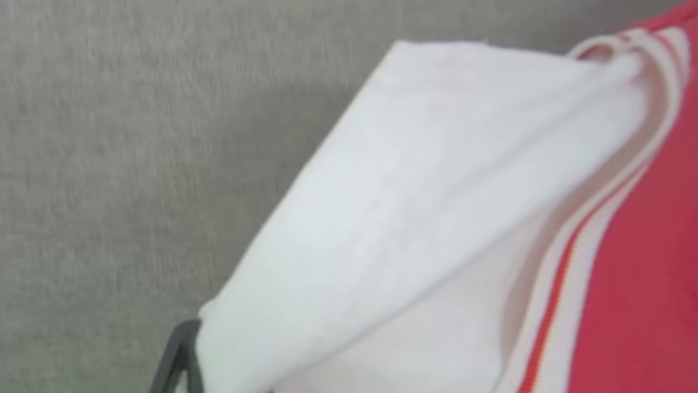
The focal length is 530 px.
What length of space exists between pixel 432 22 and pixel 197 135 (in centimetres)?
8.7

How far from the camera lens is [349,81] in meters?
0.178

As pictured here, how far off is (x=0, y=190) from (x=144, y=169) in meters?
0.044

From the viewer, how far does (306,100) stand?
0.172 m

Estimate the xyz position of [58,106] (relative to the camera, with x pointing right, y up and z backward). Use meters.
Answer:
(-0.089, 0.029, -0.153)

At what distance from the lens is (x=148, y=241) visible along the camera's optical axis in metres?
0.148

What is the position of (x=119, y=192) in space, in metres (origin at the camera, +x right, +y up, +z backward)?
(-0.068, 0.002, -0.149)

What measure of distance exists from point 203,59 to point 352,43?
4.9cm

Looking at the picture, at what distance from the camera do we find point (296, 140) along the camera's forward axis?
0.168 meters

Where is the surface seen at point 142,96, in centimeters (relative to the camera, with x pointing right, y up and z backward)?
(-6.4, 3.2, -16.0)

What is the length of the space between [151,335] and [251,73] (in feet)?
0.287

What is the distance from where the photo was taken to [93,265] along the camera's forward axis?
14.2 cm

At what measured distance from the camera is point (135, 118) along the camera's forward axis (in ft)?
0.516

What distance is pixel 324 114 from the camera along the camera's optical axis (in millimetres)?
172

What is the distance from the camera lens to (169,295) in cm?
14.5

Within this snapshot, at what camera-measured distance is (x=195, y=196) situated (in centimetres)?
15.5

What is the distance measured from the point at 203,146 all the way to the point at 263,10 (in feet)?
0.170
